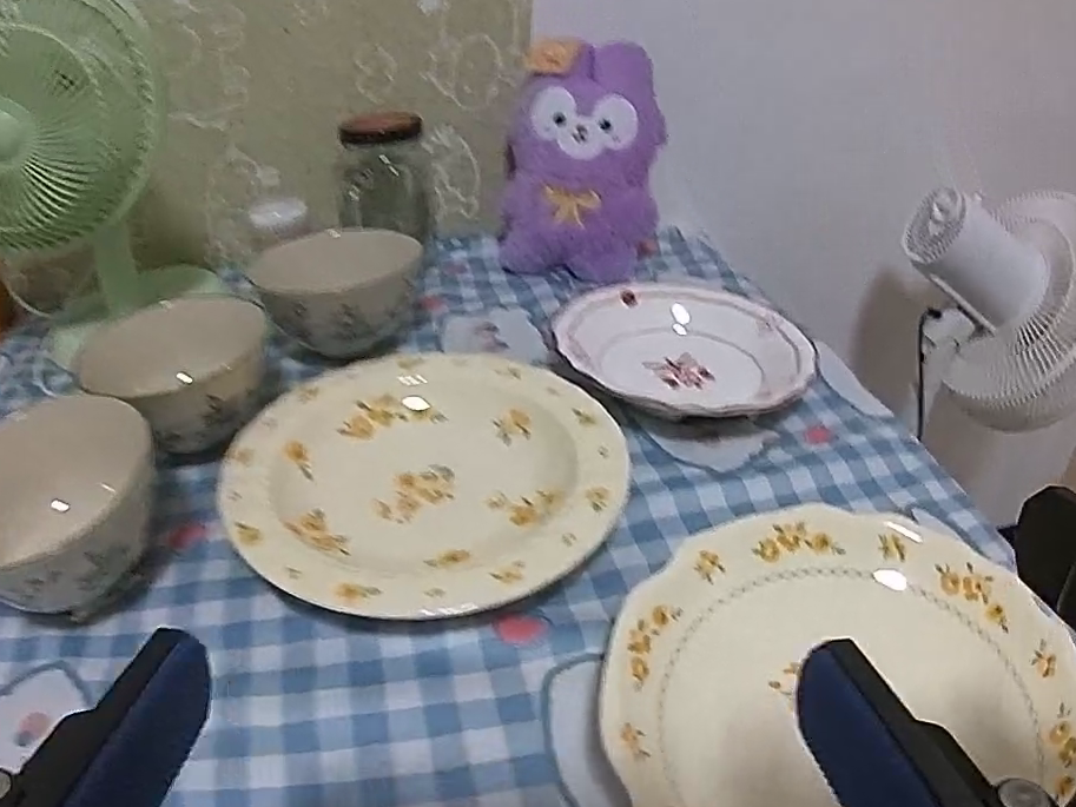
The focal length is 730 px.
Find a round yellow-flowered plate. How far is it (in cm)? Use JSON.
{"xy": [424, 500], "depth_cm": 37.9}
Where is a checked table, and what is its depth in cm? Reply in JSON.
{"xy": [375, 786], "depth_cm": 24.8}
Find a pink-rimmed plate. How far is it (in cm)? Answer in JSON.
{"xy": [681, 352], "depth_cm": 50.2}
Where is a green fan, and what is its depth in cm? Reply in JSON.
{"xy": [27, 132], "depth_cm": 36.3}
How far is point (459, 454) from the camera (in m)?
0.408
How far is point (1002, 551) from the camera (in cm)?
32.9
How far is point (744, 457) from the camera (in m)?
0.408
